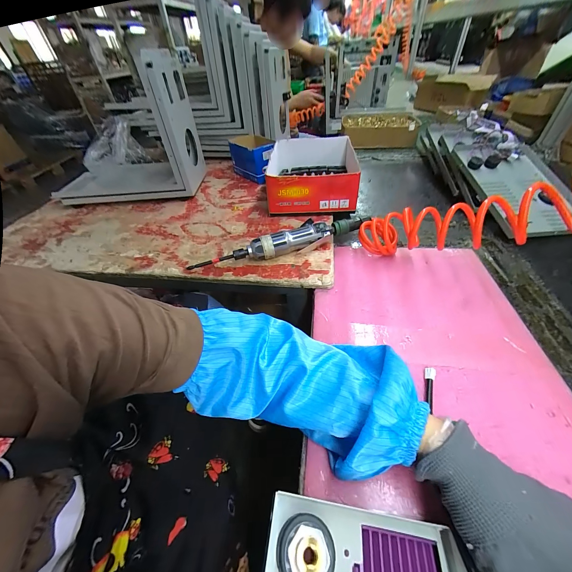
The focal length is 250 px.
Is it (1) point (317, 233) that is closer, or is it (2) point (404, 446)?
(2) point (404, 446)

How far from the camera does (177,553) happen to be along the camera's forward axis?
0.381 meters

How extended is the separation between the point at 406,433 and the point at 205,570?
1.422 ft

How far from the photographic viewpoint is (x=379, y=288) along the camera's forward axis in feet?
1.312

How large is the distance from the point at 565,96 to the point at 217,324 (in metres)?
1.098

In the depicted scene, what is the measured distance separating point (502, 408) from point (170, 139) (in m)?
0.780

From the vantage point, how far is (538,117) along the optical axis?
2.671 ft

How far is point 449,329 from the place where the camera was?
339 mm

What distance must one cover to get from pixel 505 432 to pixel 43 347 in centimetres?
40.1

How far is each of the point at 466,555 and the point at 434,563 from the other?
2.6 cm

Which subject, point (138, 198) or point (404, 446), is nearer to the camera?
point (404, 446)

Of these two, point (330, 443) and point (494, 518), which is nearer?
point (494, 518)

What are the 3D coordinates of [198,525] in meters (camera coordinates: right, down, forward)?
(-0.143, 0.394, 0.409)

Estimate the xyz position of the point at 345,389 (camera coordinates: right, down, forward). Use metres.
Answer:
(0.055, 0.097, 0.232)

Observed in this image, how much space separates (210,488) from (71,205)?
79.6 centimetres

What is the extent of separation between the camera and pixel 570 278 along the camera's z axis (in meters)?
0.396

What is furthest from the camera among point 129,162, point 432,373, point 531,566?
point 129,162

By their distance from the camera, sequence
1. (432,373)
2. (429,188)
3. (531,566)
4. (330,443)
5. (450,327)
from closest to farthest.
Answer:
(531,566)
(330,443)
(432,373)
(450,327)
(429,188)

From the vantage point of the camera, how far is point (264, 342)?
0.894 ft

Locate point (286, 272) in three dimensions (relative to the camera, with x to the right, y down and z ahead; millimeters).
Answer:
(2, -23, 432)

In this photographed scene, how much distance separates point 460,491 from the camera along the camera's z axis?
0.176m

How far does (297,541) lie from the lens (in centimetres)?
16.4

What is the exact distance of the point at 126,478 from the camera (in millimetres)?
377
